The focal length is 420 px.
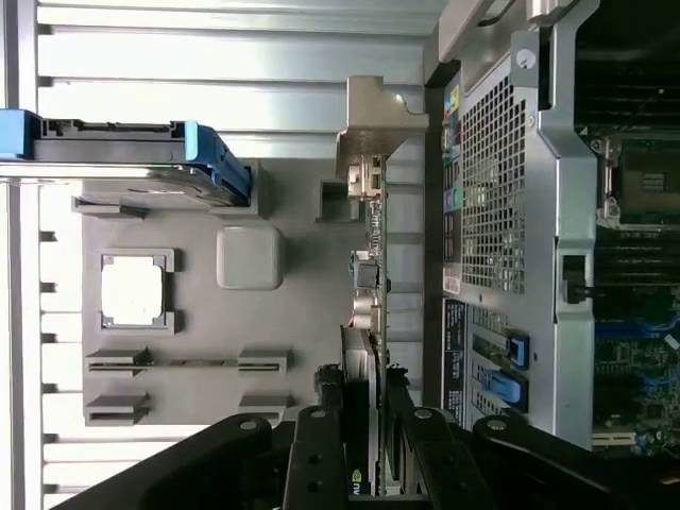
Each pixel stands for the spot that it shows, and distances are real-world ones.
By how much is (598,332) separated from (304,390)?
23.4 cm

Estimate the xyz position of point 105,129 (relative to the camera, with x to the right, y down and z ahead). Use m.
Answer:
(-0.098, -0.055, 0.174)

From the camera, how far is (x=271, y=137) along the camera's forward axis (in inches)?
12.97

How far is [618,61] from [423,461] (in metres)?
0.365

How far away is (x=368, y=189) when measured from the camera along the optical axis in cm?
14.8

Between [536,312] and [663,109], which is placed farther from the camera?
[663,109]

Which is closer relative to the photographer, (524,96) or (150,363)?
(524,96)

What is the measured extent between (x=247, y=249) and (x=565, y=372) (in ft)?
0.472

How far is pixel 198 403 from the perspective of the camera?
32.6 centimetres

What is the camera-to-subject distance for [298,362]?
32.9 cm

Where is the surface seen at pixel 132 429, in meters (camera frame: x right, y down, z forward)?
(-0.165, 0.136, 0.332)

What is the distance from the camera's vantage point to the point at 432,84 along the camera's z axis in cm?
31.3

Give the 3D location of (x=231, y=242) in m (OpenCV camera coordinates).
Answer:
(-0.048, -0.008, 0.186)

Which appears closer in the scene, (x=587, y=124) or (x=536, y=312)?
(x=536, y=312)

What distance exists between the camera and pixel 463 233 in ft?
0.919

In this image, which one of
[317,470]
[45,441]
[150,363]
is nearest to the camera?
[317,470]

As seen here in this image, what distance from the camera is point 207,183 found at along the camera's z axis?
0.203m

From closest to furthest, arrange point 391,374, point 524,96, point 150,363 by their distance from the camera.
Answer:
1. point 391,374
2. point 524,96
3. point 150,363

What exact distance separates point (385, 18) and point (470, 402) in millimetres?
304

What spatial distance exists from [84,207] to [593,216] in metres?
0.301

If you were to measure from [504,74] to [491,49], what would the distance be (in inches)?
1.94

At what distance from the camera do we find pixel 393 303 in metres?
0.337

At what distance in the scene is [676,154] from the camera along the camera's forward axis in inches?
12.70
